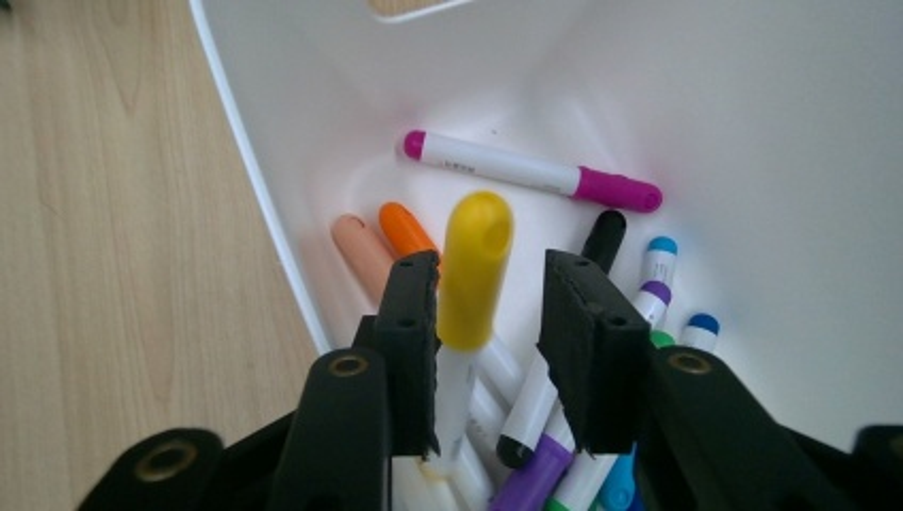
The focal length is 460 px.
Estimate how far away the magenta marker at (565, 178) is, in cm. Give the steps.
Real span ≈ 13.5 cm
Edge pixels: (406, 142), (661, 201)
Span in pixels = √((661 − 406)² + (201 − 142)²) = 262 px
Depth = focal length × real span ÷ span in pixels = 460 × 13.5 ÷ 262 = 23.7 cm
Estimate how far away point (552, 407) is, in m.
0.201
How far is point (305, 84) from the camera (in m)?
0.163
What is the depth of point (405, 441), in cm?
7.7
